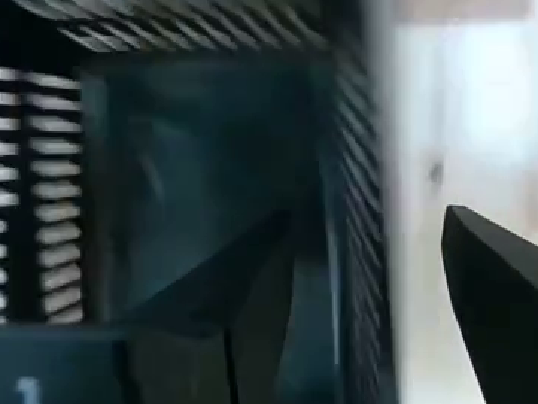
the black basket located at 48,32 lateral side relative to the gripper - Left
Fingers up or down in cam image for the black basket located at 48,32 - Up
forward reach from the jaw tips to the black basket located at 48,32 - 2.5in
